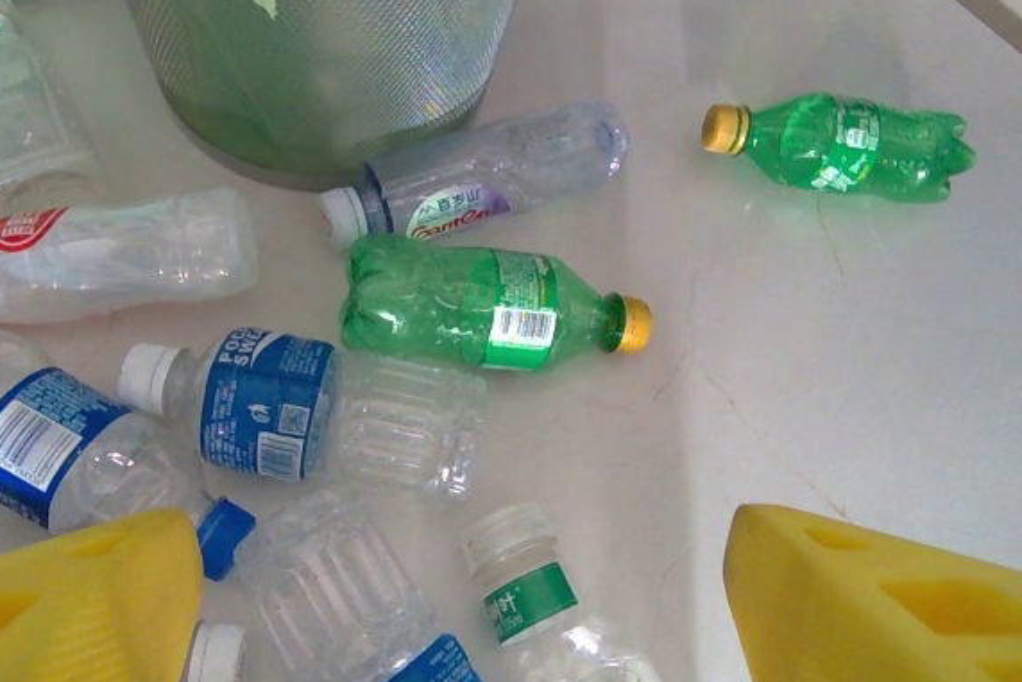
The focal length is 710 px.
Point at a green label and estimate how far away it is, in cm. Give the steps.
Location: (543, 605)
Edges: (493, 618), (569, 580)
Span in pixels = √((569 - 493)² + (618 - 580)²) = 85 px
True span ≈ 3.5 cm
Depth = focal length × true span / span in pixels = 710 × 3.5 / 85 = 29.2 cm
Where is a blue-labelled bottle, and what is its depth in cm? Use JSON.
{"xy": [298, 412], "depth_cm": 29.0}
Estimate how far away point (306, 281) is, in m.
0.387
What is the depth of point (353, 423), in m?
0.297
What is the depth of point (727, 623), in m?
0.328
